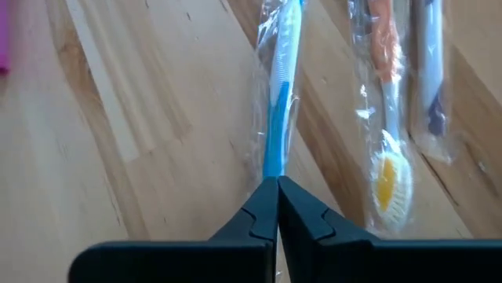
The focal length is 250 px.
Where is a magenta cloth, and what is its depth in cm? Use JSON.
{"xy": [5, 34], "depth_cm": 14.8}
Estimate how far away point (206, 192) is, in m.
0.125
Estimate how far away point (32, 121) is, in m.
0.143
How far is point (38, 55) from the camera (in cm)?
15.1
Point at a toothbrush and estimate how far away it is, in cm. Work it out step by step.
Location: (283, 73)
Opposite edges: (270, 87), (292, 90)
Span in pixels = sqrt((292 - 270)**2 + (90 - 87)**2) = 22 px
Real span ~ 1.1 cm
Distance = focal length * real span / span in pixels = 250 * 1.1 / 22 = 12.5 cm
